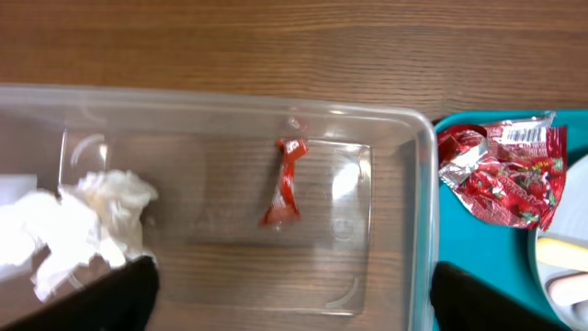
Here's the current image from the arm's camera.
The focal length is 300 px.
[request] Tallying items from right to left across the image, does the red foil wrapper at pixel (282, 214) get tallied before the white tissue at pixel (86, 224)?
[reply] yes
[request] Which side of the red foil wrapper, right or left in the image, would need padding to protect it from a sideways knock against the white tissue?
[reply] left
